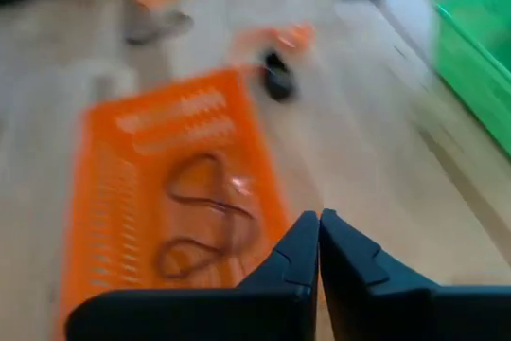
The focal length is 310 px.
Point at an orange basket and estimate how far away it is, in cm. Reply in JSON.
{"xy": [179, 223], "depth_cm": 21.7}
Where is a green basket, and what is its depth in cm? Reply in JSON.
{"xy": [497, 44], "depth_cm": 27.3}
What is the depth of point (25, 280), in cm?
20.8
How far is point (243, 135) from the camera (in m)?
0.24
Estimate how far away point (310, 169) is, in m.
0.23
